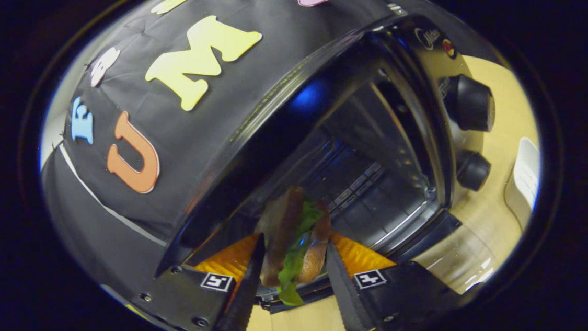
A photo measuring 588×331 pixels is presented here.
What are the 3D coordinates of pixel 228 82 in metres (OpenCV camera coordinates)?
(-0.186, -0.274, 0.405)

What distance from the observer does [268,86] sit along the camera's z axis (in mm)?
426

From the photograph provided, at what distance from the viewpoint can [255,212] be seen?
15.52 inches

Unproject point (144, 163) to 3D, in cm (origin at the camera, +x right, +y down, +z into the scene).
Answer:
(-57.6, -0.9, 46.0)

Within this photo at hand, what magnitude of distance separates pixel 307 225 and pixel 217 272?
0.246ft

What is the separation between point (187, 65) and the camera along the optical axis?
35.3cm

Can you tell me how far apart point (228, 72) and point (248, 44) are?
12.0 cm

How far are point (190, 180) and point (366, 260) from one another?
1.962 feet

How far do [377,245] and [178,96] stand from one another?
627mm

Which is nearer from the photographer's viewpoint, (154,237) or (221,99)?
(221,99)

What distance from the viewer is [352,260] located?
0.281ft

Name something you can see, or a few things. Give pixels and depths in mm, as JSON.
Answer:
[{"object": "sandwich", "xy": [293, 242], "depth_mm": 114}]

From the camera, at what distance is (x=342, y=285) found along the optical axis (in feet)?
0.22

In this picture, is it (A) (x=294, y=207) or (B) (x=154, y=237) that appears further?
(B) (x=154, y=237)

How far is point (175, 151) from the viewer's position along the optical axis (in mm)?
463

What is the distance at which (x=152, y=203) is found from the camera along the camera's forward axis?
54.3 centimetres

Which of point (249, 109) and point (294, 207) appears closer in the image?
point (294, 207)

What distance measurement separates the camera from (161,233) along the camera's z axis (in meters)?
0.66
